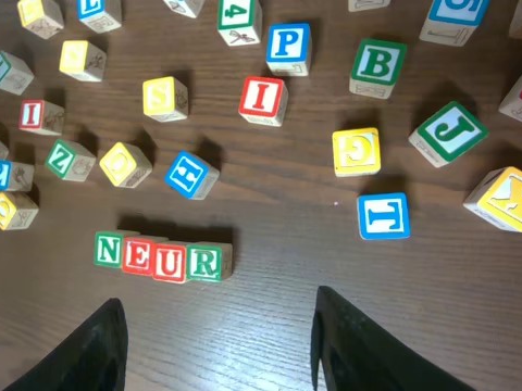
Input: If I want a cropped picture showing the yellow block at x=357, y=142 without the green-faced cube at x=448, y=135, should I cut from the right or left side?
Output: right
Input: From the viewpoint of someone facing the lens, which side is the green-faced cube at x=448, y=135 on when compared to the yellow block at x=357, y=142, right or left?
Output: left
